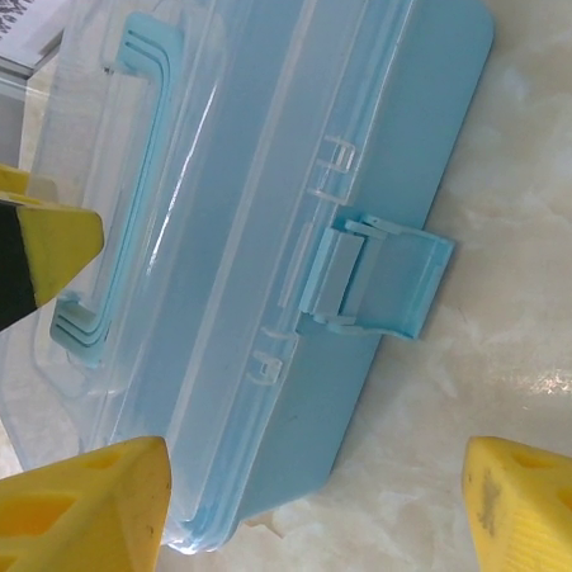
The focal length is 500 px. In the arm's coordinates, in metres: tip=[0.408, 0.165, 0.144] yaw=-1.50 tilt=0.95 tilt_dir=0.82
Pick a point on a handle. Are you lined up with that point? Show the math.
Handle: pixel (151, 46)
Where the gripper would land if it went straight down: (555, 412)
Offset right in the image ≈ -0.094 m
Offset up in the image ≈ 0.138 m
Image right, in the arm's axes = (cos(yaw), sin(yaw)) = (cos(-1.50), sin(-1.50)) = (0.071, -0.997)
Image up, in the arm's axes = (-sin(yaw), cos(yaw)) = (0.997, 0.071)
Move = offset right * image right + offset up * image up = -0.094 * (0.071, -0.997) + 0.138 * (0.997, 0.071) = (0.131, 0.104) m
New position = tip + move = (0.408, 0.165) + (0.131, 0.104) = (0.539, 0.269) m
Distance to move = sqrt(0.131^2 + 0.104^2) = 0.167 m
Lined up (within 0.02 m)? 0.167 >= 0.02, so no
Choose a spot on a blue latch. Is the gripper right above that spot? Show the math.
Blue latch: pixel (377, 273)
Where the gripper would land if it went straight down: (555, 412)
Offset right in the image ≈ -0.046 m
Offset up in the image ≈ 0.053 m
Image right, in the arm's axes = (cos(yaw), sin(yaw)) = (cos(-1.50), sin(-1.50)) = (0.071, -0.997)
Image up, in the arm's axes = (-sin(yaw), cos(yaw)) = (0.997, 0.071)
Move = offset right * image right + offset up * image up = -0.046 * (0.071, -0.997) + 0.053 * (0.997, 0.071) = (0.050, 0.050) m
New position = tip + move = (0.408, 0.165) + (0.050, 0.050) = (0.458, 0.215) m
Distance to move = sqrt(0.050^2 + 0.050^2) = 0.071 m
Lined up (within 0.02 m)? 0.071 >= 0.02, so no
